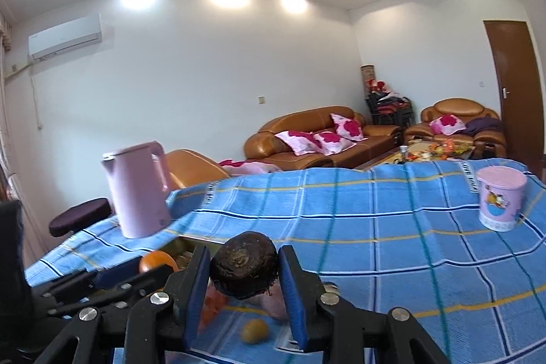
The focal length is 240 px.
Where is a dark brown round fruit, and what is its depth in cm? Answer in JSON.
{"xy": [244, 269], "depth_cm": 10.7}
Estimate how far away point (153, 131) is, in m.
2.304
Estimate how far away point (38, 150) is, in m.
1.706
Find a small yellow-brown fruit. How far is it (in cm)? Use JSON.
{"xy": [254, 330], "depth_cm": 21.4}
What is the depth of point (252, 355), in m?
0.200
